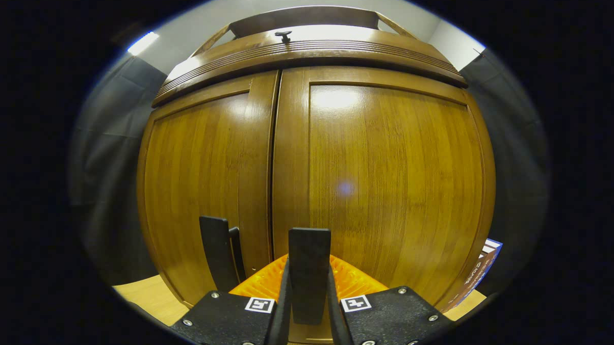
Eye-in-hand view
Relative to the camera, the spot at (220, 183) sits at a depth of 158 mm.
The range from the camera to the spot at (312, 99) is 154 mm.
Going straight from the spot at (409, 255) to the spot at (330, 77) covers 234 mm.
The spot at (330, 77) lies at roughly 153 mm from the camera.
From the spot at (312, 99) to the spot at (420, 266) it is 241 mm.
